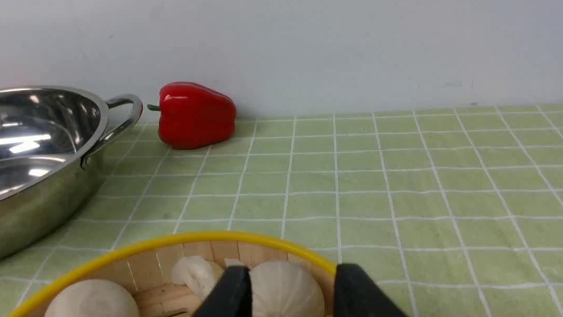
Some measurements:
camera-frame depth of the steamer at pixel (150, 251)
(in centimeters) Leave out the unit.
32
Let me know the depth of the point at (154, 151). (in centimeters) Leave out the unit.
53
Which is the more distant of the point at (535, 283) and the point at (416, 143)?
point at (416, 143)
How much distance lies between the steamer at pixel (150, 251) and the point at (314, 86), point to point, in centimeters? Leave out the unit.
31
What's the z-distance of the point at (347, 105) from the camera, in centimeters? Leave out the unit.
56
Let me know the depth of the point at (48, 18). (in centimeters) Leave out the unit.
54
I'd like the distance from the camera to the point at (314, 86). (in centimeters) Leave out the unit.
55
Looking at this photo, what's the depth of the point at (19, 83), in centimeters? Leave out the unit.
59
